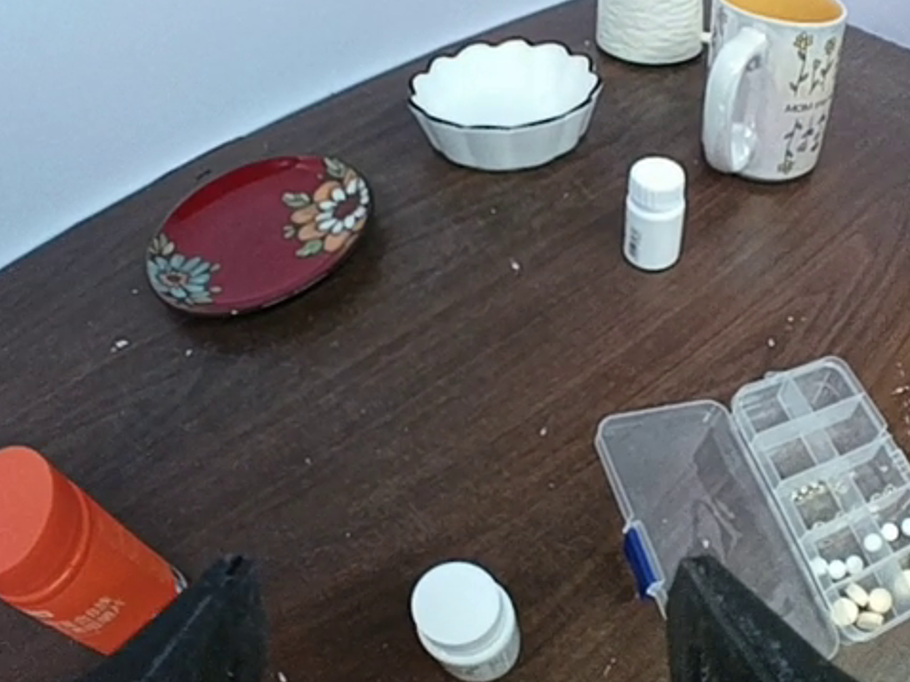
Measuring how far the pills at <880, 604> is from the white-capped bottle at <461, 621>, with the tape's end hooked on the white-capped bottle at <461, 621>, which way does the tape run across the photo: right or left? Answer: right
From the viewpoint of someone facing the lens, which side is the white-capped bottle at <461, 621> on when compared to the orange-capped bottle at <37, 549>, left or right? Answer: left
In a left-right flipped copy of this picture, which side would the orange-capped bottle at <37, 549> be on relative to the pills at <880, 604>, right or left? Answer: right
